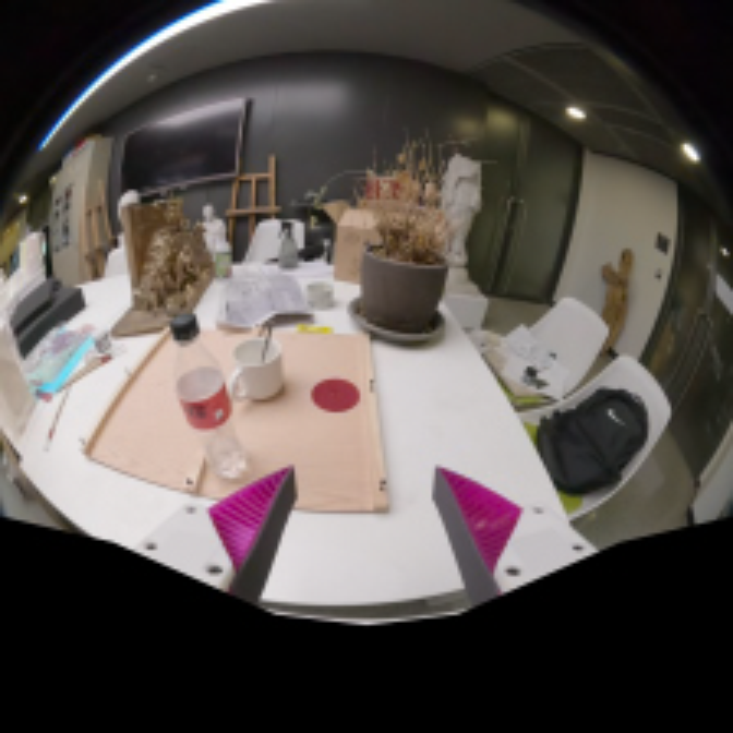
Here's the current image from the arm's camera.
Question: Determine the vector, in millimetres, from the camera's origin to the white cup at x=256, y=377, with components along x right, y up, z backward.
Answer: (-186, -22, -453)

